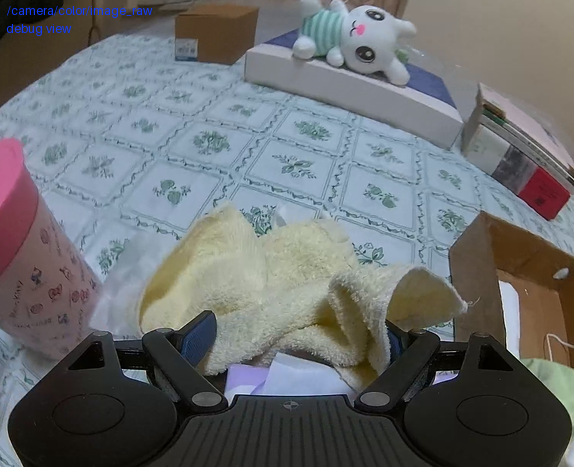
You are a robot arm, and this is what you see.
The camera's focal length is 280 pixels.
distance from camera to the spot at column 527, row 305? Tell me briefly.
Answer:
About 231 millimeters.
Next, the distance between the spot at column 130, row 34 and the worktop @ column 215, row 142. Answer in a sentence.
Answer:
It's about 630 millimeters.
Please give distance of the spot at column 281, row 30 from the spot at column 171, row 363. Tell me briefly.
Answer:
roughly 860 millimeters
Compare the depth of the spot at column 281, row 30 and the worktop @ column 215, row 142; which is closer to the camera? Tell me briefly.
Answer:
The worktop @ column 215, row 142, by the look of it.
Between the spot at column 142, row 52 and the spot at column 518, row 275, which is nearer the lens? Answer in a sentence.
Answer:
I'd say the spot at column 518, row 275.
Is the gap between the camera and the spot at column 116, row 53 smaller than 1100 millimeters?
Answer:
yes
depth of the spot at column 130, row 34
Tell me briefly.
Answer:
Close to 568 millimeters.
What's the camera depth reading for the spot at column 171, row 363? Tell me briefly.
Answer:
Maybe 68 millimeters.
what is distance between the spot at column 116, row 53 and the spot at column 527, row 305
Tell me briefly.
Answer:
approx 857 millimeters
